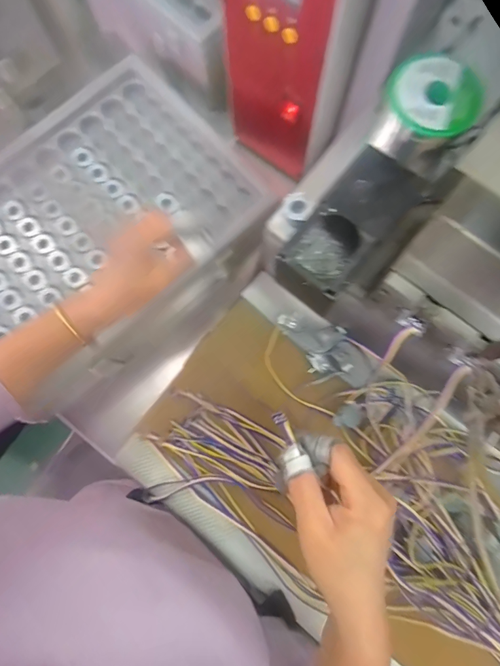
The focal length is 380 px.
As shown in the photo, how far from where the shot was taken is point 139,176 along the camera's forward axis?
487mm

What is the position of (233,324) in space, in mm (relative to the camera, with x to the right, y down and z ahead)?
(-19, -10, 427)

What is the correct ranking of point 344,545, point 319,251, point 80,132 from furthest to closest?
point 80,132 > point 319,251 > point 344,545

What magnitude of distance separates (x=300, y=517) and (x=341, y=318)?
0.229 meters

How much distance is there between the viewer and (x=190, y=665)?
0.696 ft

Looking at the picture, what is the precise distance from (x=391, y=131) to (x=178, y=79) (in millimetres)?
358

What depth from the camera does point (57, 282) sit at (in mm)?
459

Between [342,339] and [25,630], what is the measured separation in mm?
340

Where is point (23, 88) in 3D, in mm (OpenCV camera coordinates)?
(-334, -361, 562)

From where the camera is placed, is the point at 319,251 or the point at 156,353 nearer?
the point at 319,251

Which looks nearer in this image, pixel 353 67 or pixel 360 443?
pixel 353 67

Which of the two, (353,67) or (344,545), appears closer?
(344,545)

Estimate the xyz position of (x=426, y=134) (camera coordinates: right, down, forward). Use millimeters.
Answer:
(133, -150, 287)

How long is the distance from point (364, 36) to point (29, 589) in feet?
1.528

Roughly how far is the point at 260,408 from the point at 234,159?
32.0 centimetres

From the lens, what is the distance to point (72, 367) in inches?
15.88

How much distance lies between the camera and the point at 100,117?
50.7 cm

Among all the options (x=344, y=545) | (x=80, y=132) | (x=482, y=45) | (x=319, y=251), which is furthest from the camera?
(x=80, y=132)

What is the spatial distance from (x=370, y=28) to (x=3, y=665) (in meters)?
0.488

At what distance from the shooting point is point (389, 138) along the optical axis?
0.316 m

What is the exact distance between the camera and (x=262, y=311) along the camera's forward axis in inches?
16.76

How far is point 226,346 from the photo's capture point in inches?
16.80

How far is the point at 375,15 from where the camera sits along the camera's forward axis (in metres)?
0.316
